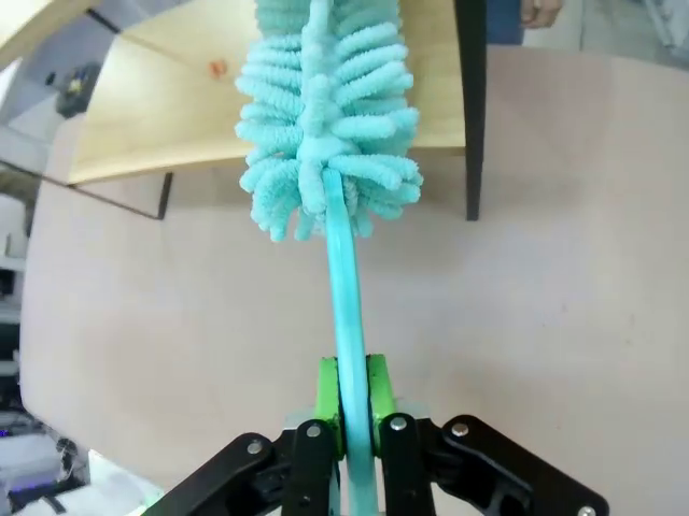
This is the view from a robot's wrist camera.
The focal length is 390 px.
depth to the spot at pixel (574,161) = 12 inches
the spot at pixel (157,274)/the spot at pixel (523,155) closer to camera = The spot at pixel (523,155)
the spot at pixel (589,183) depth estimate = 12 inches
